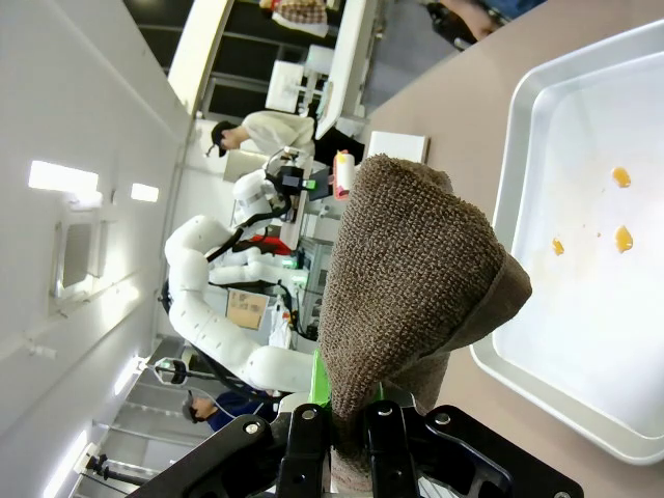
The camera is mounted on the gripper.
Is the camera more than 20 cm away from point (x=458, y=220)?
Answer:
no
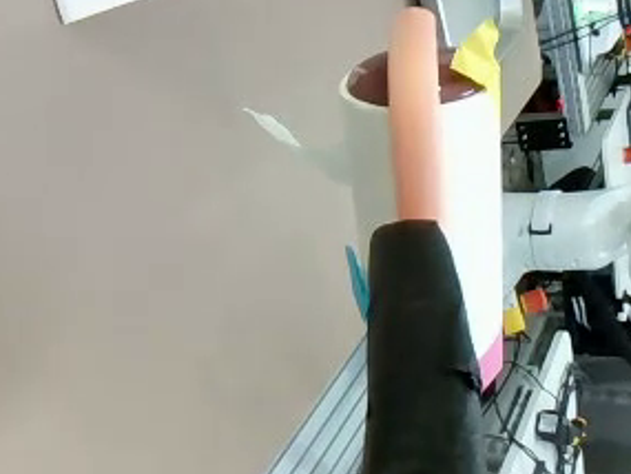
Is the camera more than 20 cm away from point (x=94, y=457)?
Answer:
yes
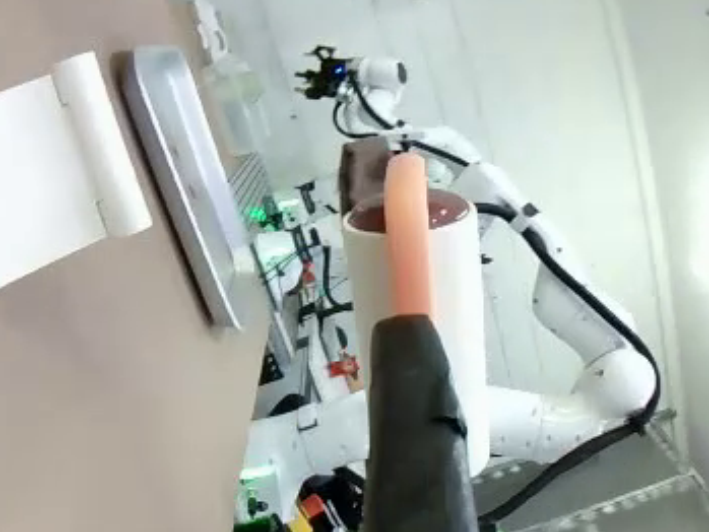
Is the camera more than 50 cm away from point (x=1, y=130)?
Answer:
no
